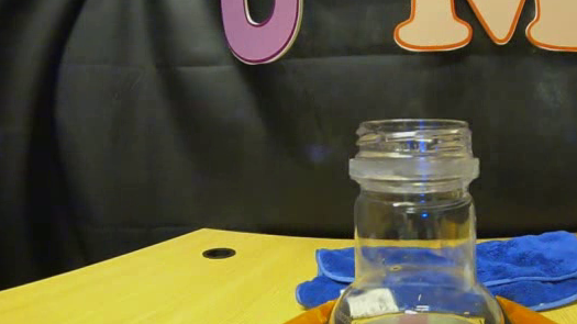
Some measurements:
1. Can you tell if the spot at pixel (x=318, y=221) is more than 300 mm away from the camera? (Y/N)
Y
2. Compute the depth of the spot at pixel (x=556, y=77) in camera coordinates. In millimeters, please.
384 mm
3. I want to know how far the spot at pixel (x=258, y=220) is from the camera. In millimeters, please.
629 mm
4. Which sits in front relative to the camera, the spot at pixel (x=403, y=233) or the spot at pixel (x=462, y=33)?
the spot at pixel (x=403, y=233)
5. Has the spot at pixel (x=536, y=124) got more than 800 mm of space between it and the camera? (Y/N)
N
6. Find the depth of the spot at pixel (x=403, y=4). In millimeters, please.
460 mm
7. Length of the straight line joining the spot at pixel (x=556, y=77) and the spot at pixel (x=403, y=4)? In millimeters, please.
266 mm
